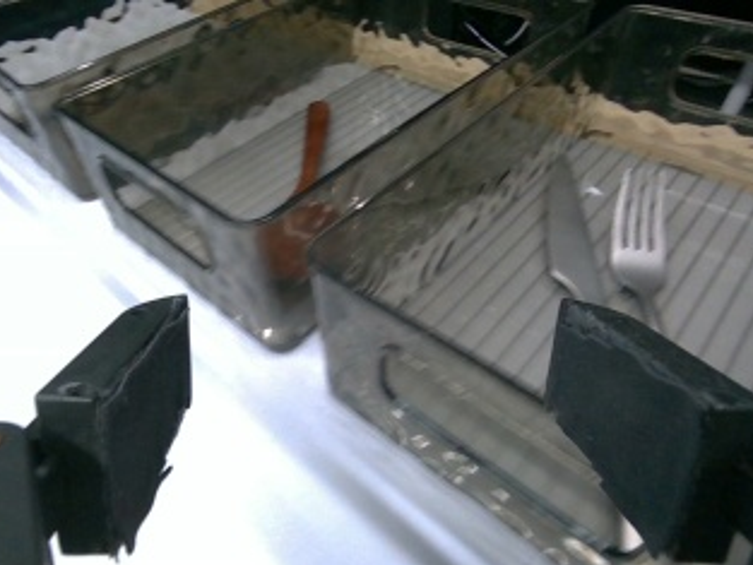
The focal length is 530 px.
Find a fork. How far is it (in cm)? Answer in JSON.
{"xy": [636, 234], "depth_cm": 26.6}
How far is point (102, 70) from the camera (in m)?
0.291
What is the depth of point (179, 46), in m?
0.315
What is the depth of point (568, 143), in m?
0.318
